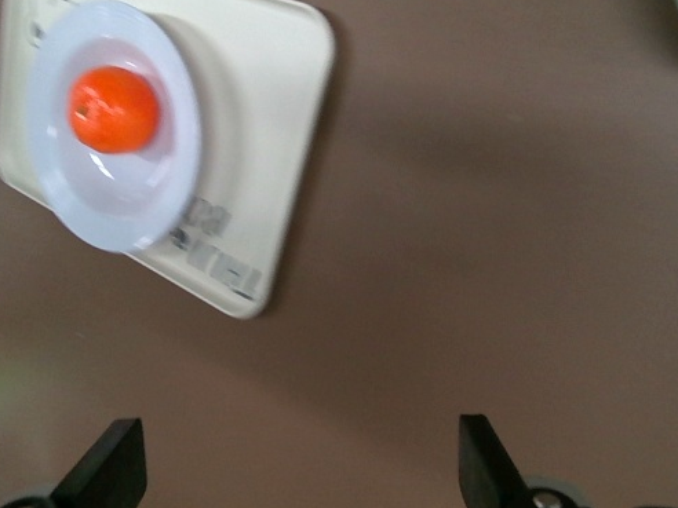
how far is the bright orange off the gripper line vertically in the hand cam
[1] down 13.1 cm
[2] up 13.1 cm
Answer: [2] up 13.1 cm
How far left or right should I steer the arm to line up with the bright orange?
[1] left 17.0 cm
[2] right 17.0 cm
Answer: [1] left 17.0 cm
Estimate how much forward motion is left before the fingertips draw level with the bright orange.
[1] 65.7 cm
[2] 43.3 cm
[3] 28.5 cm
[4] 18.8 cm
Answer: [3] 28.5 cm
